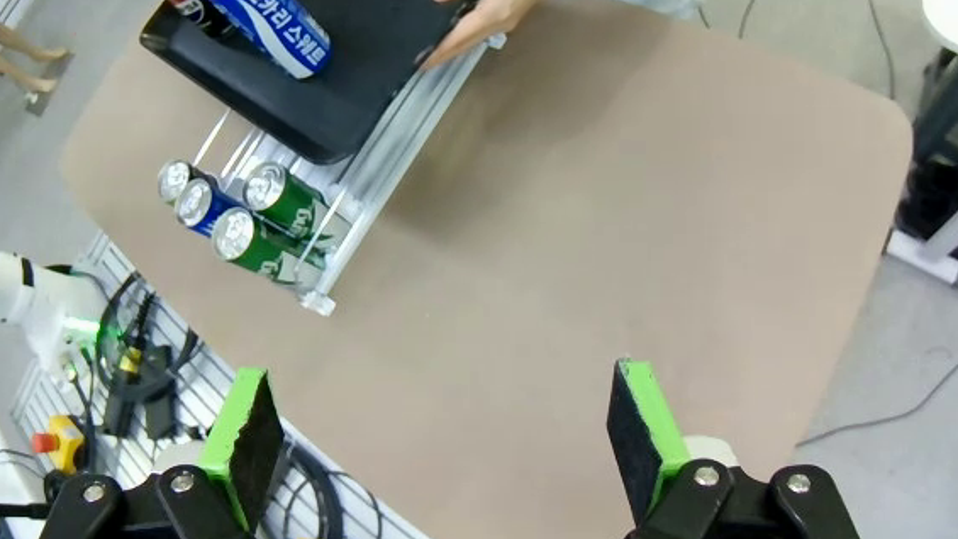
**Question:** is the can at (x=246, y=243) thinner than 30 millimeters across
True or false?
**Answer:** False

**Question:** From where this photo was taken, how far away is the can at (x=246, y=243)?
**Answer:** 549 millimeters

